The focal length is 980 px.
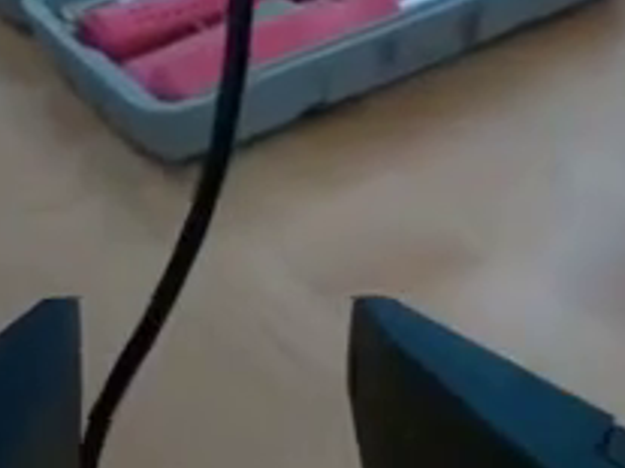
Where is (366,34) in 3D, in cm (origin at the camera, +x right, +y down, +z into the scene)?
(1.6, -6.4, 31.9)

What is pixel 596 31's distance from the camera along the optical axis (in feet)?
1.189

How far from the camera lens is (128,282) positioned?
0.267m

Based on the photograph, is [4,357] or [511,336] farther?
[511,336]

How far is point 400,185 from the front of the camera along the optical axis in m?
0.297

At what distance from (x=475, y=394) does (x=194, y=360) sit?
0.165m

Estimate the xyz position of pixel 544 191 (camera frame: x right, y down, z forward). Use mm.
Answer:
(63, -12, 291)

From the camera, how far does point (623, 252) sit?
0.268 m

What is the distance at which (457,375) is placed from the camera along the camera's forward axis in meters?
0.087

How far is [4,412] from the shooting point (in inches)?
2.89

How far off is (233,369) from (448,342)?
0.150m

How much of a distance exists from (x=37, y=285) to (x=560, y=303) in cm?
13.6

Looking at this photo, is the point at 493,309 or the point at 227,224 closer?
the point at 493,309

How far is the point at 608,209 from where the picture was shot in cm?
28.4

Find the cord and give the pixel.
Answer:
(197,215)

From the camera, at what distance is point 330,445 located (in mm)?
222

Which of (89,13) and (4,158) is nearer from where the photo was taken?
(4,158)

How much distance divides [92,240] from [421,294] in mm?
95
